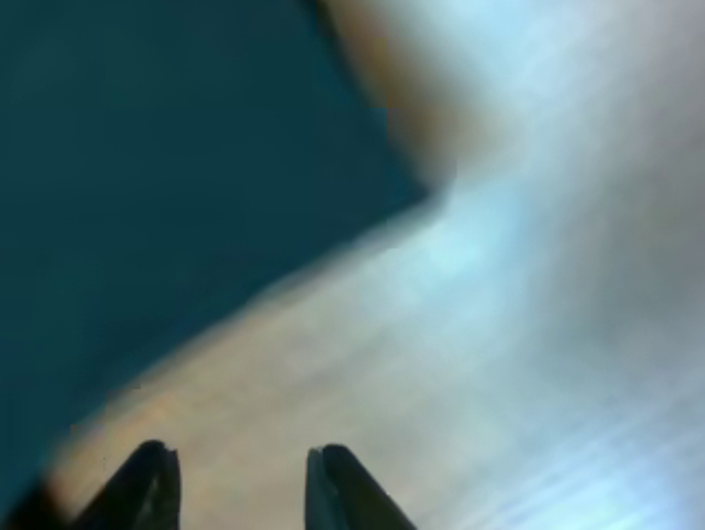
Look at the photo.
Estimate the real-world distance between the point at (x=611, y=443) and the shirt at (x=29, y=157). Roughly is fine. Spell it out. Thirty-seven centimetres
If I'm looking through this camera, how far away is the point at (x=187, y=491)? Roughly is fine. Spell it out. Forty-five centimetres
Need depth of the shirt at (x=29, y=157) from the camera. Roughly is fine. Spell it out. Forty-three centimetres
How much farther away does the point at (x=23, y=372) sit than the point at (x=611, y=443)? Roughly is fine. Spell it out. Eight centimetres
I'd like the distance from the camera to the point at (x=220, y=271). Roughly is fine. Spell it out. Forty-one centimetres
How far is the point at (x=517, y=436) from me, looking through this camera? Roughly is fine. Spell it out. Thirty-nine centimetres
